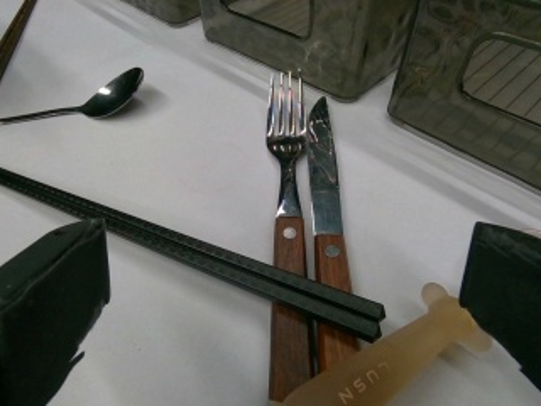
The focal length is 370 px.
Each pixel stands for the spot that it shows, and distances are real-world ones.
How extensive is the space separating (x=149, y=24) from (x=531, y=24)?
0.291 meters

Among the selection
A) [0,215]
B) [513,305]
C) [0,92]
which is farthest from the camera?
[0,92]

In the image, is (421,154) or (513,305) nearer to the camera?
(513,305)

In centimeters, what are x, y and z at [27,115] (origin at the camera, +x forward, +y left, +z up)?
(24.1, 16.7, 6.0)

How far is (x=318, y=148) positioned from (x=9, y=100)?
22.9 cm

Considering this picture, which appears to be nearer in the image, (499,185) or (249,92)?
(499,185)

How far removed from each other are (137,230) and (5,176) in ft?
0.320

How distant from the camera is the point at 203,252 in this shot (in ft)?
0.507

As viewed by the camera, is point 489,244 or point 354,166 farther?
point 354,166

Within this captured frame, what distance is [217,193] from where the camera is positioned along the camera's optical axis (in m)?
0.190

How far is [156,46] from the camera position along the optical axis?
0.298 m

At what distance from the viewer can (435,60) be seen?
0.182 meters

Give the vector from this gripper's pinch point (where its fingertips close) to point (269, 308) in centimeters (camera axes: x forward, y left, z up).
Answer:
(3.5, 0.2, -3.6)

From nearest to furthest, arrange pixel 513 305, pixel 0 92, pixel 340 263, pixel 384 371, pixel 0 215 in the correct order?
pixel 513 305 → pixel 384 371 → pixel 340 263 → pixel 0 215 → pixel 0 92

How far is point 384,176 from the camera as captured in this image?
193 mm

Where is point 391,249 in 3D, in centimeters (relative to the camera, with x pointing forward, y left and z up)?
(16.5, -5.3, -2.0)

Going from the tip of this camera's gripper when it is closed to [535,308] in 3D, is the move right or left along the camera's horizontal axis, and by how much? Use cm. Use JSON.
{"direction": "right", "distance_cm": 4.8}

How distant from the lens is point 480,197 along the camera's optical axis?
182 mm

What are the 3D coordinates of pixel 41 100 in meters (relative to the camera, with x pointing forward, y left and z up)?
(0.254, 0.166, 0.074)

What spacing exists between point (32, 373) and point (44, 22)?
0.396 meters

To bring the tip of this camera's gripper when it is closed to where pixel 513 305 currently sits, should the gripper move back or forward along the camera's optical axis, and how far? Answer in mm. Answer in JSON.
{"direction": "back", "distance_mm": 37}

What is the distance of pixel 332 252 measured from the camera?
155 mm

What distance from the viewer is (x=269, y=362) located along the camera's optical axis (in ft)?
0.422

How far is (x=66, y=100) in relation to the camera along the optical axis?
0.253 meters

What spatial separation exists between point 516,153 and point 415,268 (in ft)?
0.255

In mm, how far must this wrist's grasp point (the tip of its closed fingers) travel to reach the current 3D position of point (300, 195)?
75

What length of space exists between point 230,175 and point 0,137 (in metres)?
0.160
